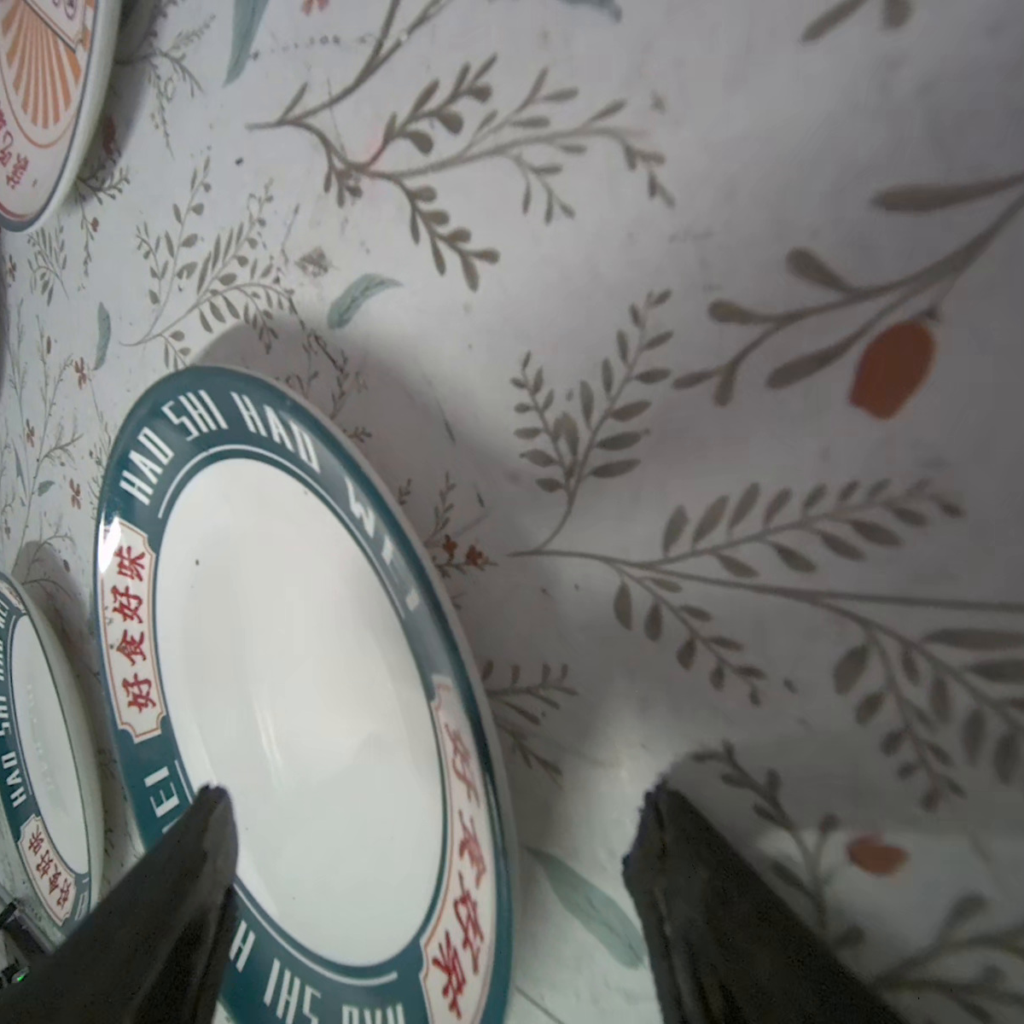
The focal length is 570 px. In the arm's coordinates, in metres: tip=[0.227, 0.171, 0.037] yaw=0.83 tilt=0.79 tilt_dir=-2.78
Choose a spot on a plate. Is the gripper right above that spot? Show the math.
Plate: pixel (287, 666)
Going straight down, the gripper lands at: (479, 791)
Offset right in the picture ≈ -0.079 m
Offset up in the picture ≈ -0.004 m
Picture right, in the arm's axes = (cos(yaw), sin(yaw)) = (cos(0.83), sin(0.83)) = (0.675, 0.738)
Picture up, in the arm's axes = (-sin(yaw), cos(yaw)) = (-0.738, 0.675)
Move = offset right × picture right + offset up × picture up = -0.079 × (0.675, 0.738) + (-0.004) × (-0.738, 0.675) = (-0.050, -0.061) m
Goal = tip + move = (0.227, 0.171) + (-0.050, -0.061) = (0.177, 0.110) m
Length of the move = √((-0.050)² + (-0.061)²) = 0.079 m
Lined up (within 0.02 m)? 0.079 ≥ 0.02, so no
